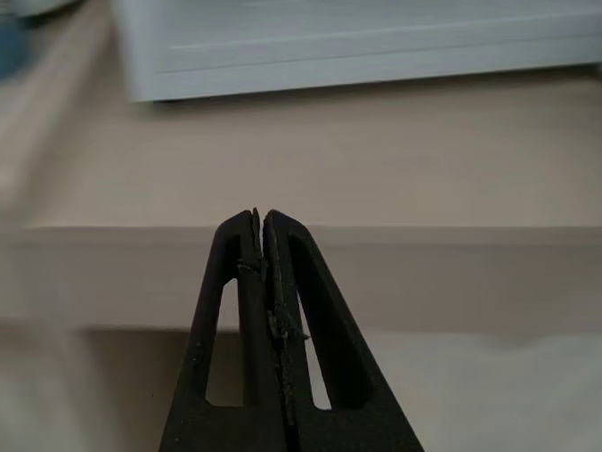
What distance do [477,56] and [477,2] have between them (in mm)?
42

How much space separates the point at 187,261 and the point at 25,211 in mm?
104

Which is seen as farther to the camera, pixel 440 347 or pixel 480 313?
pixel 440 347

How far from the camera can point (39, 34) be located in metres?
0.56

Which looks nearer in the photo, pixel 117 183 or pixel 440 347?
pixel 117 183

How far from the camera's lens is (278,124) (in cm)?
42.0

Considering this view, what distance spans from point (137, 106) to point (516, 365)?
424mm

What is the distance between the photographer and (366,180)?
1.212 ft

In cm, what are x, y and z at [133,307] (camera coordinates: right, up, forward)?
(-11.7, -5.5, 38.4)

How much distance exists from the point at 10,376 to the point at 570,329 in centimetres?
56.7

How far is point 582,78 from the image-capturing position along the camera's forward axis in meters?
0.47

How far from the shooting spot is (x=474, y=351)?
56.9cm

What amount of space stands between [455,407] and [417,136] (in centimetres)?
32.7

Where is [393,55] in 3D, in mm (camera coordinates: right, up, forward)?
(62, 121, 432)

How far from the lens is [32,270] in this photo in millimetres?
365

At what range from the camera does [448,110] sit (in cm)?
43.4

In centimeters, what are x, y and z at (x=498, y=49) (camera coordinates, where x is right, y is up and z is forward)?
(13.7, 12.5, 44.3)

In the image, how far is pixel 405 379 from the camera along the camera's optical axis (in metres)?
0.59

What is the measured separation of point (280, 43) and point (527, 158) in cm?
17.9

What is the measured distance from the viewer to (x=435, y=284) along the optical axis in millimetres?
372
